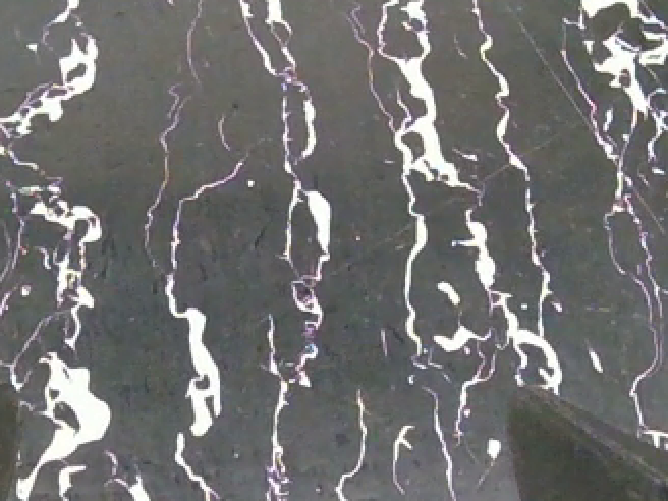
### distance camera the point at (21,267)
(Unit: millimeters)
326

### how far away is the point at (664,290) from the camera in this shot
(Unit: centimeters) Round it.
36

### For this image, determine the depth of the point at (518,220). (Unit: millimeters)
362

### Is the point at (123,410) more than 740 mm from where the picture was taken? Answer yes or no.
No

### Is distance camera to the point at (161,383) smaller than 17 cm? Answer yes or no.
No

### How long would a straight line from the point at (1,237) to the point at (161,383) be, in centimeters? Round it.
9

